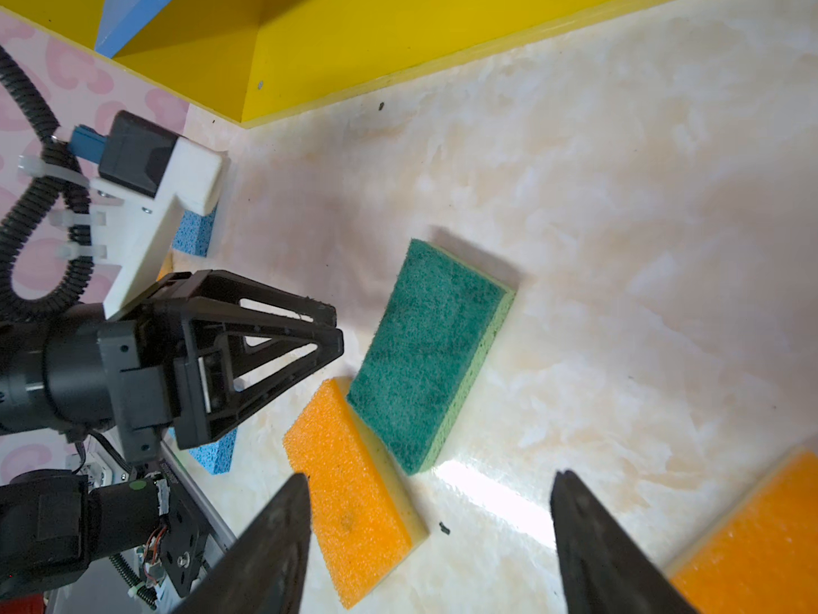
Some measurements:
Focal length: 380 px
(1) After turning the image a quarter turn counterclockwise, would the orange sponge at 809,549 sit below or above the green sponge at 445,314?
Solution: above
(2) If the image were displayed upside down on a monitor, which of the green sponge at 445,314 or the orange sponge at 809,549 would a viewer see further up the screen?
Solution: the orange sponge
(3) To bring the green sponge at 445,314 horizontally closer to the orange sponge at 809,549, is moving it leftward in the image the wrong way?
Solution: yes
